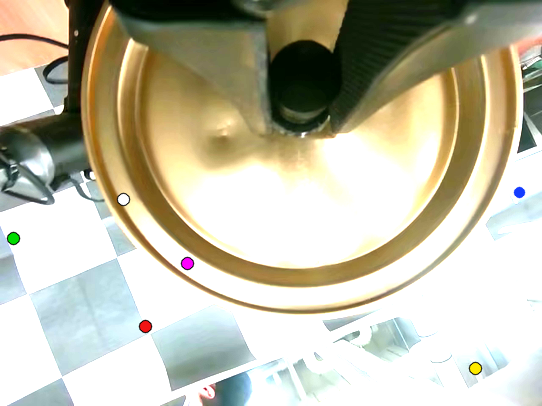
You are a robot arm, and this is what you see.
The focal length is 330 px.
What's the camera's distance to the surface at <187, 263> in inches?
6
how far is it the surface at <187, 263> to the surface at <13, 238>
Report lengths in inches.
24
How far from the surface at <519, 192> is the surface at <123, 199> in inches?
217
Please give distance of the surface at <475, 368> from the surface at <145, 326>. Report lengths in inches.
149
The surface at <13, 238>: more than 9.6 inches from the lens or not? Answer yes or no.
yes
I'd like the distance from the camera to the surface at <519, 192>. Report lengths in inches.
173
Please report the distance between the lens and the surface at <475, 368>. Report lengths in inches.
128
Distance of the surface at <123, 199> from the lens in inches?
6
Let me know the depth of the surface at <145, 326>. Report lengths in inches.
24
